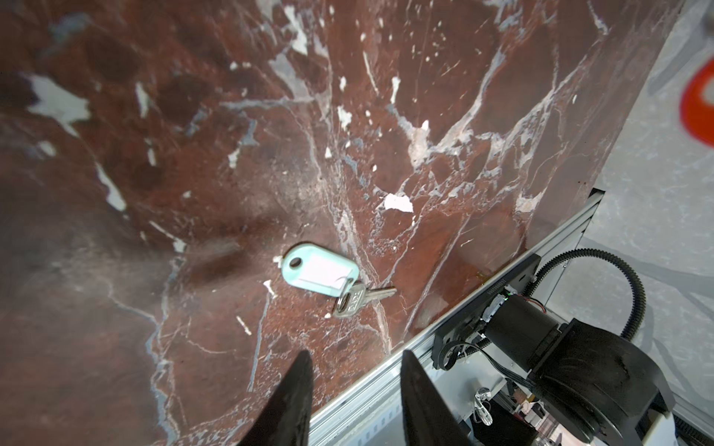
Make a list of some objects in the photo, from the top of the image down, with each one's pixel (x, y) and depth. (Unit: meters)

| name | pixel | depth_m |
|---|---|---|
| light green key tag | [310, 267] | 0.127 |
| silver key | [347, 305] | 0.159 |

